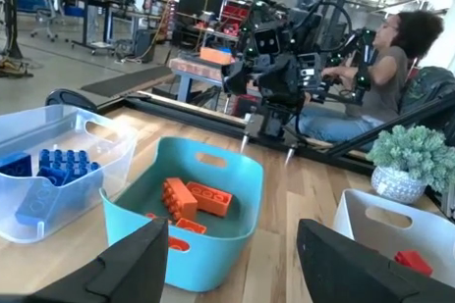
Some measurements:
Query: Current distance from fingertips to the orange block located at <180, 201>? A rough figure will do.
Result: It measures 27 centimeters.
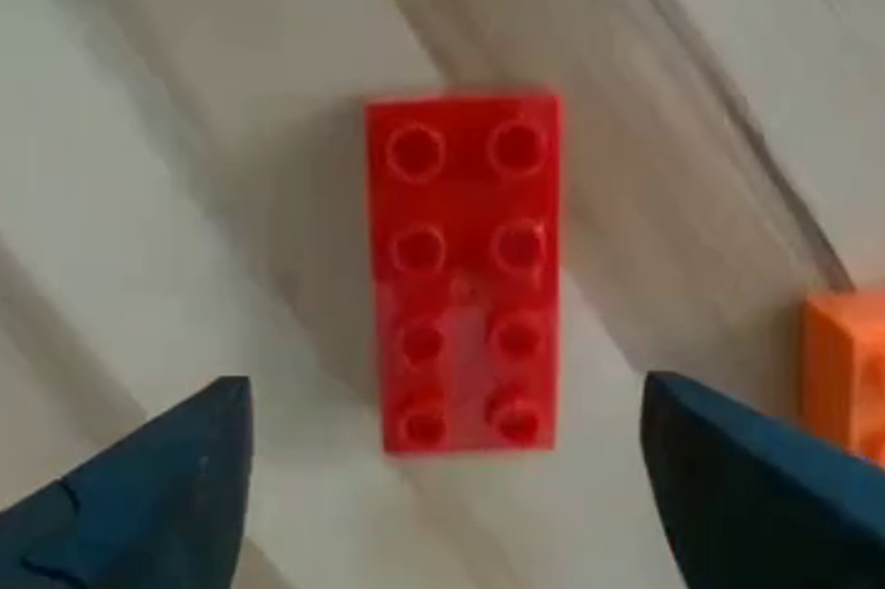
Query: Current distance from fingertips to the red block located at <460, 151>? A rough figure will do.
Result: It measures 5 centimeters.
